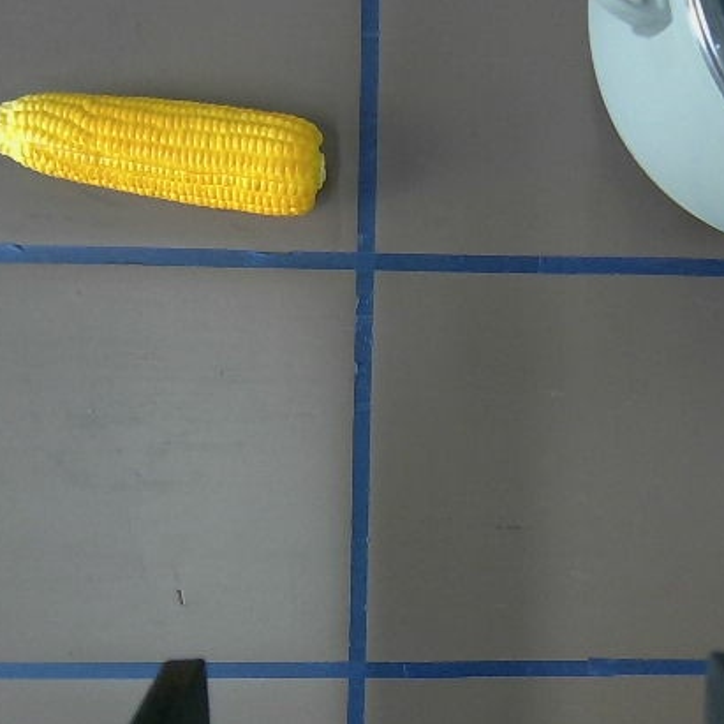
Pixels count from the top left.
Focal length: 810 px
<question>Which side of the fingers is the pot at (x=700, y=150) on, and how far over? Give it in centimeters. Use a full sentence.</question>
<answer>Centering the tool tip on the pot at (x=700, y=150) calls for a sideways translation of 12.7 cm to the right.</answer>
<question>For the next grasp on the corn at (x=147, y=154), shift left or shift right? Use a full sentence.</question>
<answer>Relative to my fingers, the corn at (x=147, y=154) is on my left.</answer>
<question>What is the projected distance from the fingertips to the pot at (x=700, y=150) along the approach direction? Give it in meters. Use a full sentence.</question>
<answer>Looking down the gripper's axis, the fingertips are behind the pot at (x=700, y=150) by 0.216 m.</answer>
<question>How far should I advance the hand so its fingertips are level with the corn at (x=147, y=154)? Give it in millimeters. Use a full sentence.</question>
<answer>In the pointing direction, the distance still to close between the jaws and the corn at (x=147, y=154) is 253 mm.</answer>
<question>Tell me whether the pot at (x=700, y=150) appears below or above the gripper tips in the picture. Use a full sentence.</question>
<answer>The pot at (x=700, y=150) appears above the gripper tips in the picture.</answer>
